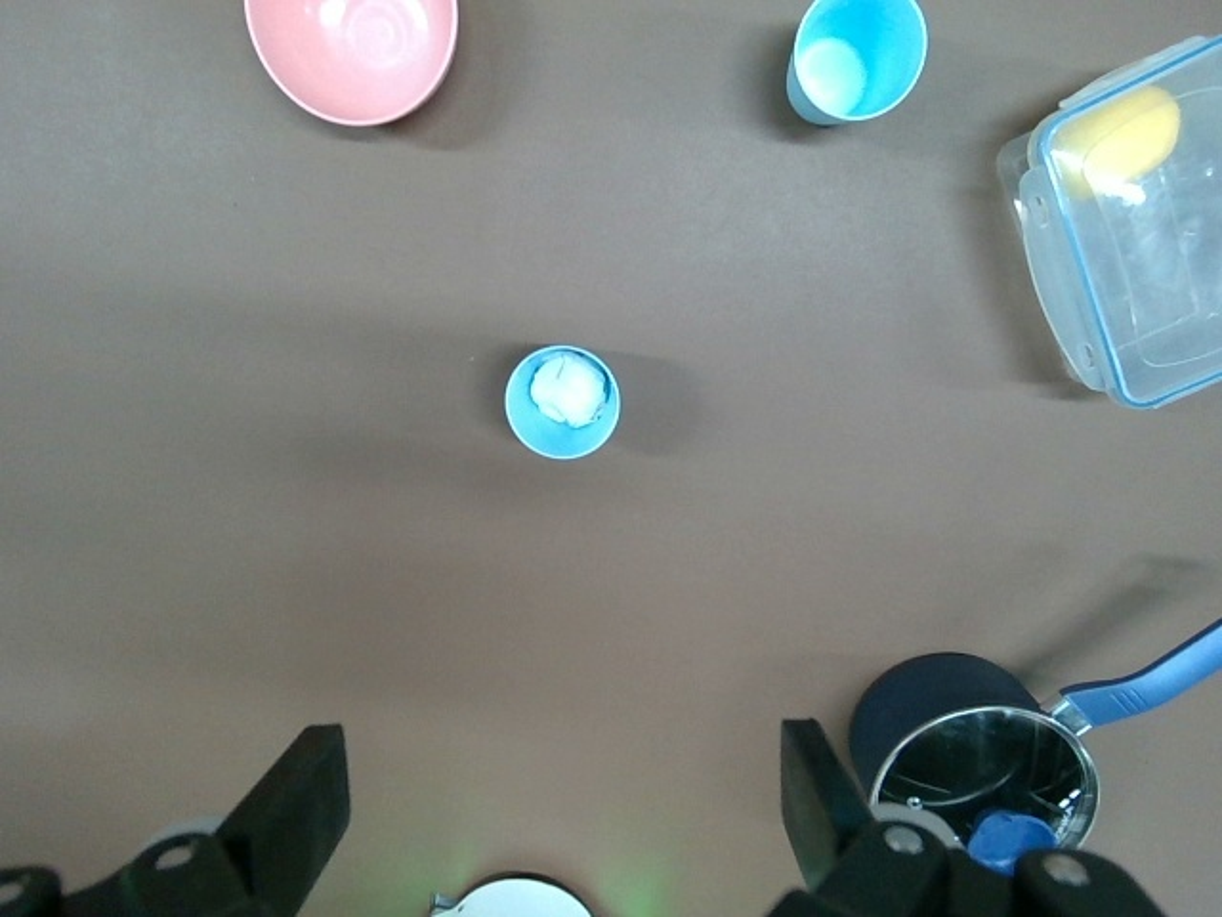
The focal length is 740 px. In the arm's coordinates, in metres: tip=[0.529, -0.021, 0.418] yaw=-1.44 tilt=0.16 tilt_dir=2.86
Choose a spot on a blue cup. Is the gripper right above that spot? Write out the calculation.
Blue cup: pixel (562, 392)
Going straight down, the gripper lands at: (629, 399)
Offset right in the picture ≈ -0.048 m
Offset up in the picture ≈ 0.010 m
Picture right, in the arm's axes = (cos(yaw), sin(yaw)) = (cos(-1.44), sin(-1.44)) = (0.130, -0.991)
Picture up, in the arm's axes = (-sin(yaw), cos(yaw)) = (0.991, 0.130)
Move = offset right · picture right + offset up · picture up = -0.048 · (0.130, -0.991) + 0.010 · (0.991, 0.130) = (0.004, 0.049) m
Target = tip + move = (0.529, -0.021) + (0.004, 0.049) = (0.533, 0.028) m
Length of the move = √(0.004² + 0.049²) = 0.049 m
Lined up (within 0.02 m)? 0.049 ≥ 0.02, so no
